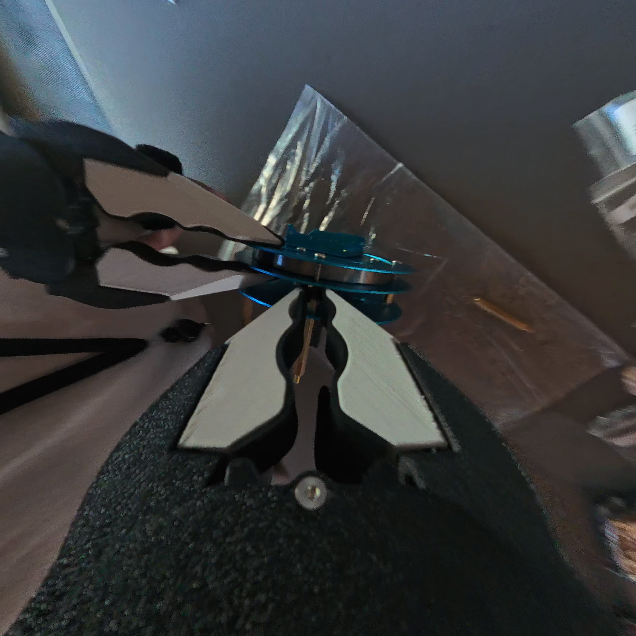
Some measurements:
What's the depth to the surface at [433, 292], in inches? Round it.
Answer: In this image, the depth of the surface at [433, 292] is roughly 9 inches.
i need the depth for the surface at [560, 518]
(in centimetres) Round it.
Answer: The z-distance from the camera to the surface at [560, 518] is 24 centimetres.
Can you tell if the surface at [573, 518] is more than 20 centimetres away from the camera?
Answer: yes
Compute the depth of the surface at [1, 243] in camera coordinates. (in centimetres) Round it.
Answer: The distance between the lens and the surface at [1, 243] is 15 centimetres.
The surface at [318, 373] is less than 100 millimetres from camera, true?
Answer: no
